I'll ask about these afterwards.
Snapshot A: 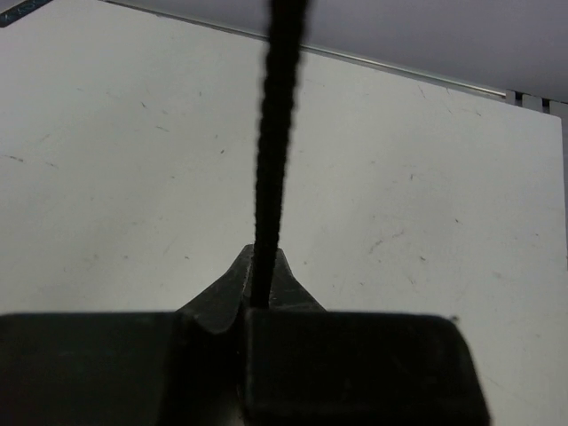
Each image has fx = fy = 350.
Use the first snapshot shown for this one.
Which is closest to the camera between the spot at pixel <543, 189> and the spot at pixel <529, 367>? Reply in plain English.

Between the spot at pixel <543, 189> and the spot at pixel <529, 367>, the one more in the foreground is the spot at pixel <529, 367>.

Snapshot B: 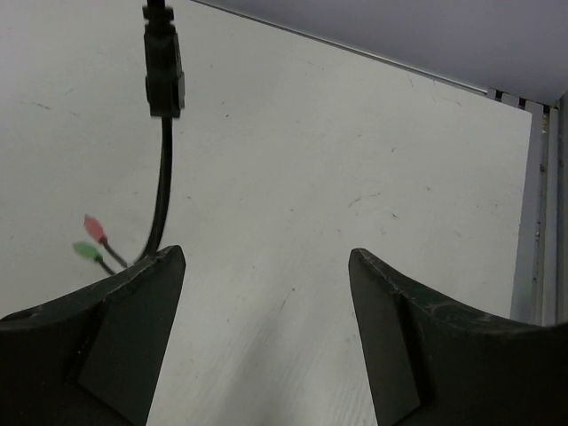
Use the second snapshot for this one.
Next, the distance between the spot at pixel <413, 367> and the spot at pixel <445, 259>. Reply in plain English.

Between the spot at pixel <413, 367> and the spot at pixel <445, 259>, the distance is 23.3 cm.

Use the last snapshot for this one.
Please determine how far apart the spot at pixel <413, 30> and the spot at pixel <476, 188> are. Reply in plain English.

The distance separating the spot at pixel <413, 30> and the spot at pixel <476, 188> is roughly 25.5 cm.

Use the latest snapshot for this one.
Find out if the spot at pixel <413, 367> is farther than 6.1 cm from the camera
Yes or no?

Yes.

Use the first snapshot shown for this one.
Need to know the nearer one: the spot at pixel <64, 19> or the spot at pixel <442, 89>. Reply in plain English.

Of the spot at pixel <64, 19> and the spot at pixel <442, 89>, the shallower in depth is the spot at pixel <442, 89>.

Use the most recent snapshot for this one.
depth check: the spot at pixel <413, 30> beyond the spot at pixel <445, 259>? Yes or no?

Yes.

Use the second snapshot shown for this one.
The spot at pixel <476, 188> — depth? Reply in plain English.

Judging by eye, the spot at pixel <476, 188> is 33.2 cm from the camera.

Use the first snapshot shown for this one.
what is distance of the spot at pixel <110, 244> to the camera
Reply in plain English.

Seen from the camera, the spot at pixel <110, 244> lies at a depth of 26.9 cm.

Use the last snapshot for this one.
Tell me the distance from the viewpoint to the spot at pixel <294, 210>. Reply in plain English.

The image puts the spot at pixel <294, 210> at a depth of 30.3 cm.

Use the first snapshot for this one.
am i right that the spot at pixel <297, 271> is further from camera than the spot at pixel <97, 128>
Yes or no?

No.

